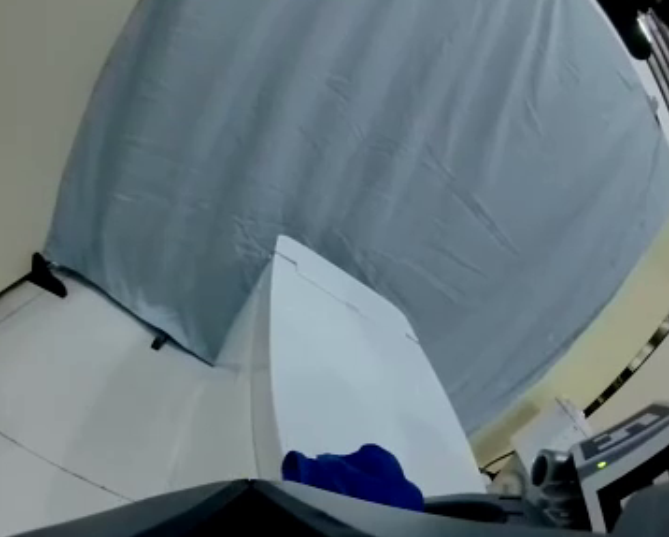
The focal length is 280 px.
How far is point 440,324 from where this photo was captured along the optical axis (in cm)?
91.2

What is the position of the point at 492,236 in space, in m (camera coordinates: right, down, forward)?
(0.466, -0.104, 0.840)

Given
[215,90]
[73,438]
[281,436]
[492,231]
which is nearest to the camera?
[281,436]

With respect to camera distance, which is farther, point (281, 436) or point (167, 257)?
point (167, 257)

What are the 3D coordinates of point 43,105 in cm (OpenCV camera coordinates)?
(-59.9, -41.8, 39.7)

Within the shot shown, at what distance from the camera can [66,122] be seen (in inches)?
19.75

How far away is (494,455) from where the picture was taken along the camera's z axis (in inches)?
50.42

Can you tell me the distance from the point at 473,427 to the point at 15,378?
66.23 inches

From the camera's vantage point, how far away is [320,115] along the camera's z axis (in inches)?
27.45

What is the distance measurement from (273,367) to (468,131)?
794 mm

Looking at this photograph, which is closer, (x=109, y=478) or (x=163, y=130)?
(x=109, y=478)

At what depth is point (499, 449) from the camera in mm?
1282

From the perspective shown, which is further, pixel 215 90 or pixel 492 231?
pixel 492 231

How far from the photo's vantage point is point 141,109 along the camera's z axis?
2.035 ft

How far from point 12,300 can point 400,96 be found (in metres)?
1.17

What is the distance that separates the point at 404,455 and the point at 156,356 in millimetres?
732

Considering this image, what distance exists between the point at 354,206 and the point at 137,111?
640 millimetres

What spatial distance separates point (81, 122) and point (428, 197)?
3.170 feet

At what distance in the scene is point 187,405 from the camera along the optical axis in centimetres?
62.7

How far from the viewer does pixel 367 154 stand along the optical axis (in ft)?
2.42

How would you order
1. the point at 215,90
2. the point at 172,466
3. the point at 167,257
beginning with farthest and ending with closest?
the point at 167,257, the point at 215,90, the point at 172,466

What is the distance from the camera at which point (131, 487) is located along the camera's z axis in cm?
35.7

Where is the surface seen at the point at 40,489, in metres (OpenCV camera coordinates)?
(-0.506, 0.378, 0.220)
